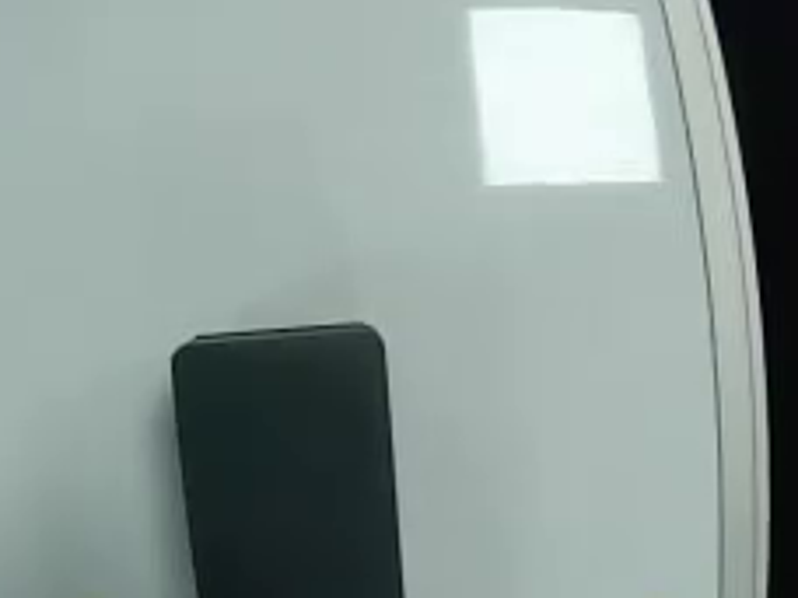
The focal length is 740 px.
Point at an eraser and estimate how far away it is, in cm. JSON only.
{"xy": [295, 554], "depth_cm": 15.9}
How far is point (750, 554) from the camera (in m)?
0.20
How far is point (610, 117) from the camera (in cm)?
19.8
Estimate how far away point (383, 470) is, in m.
0.16
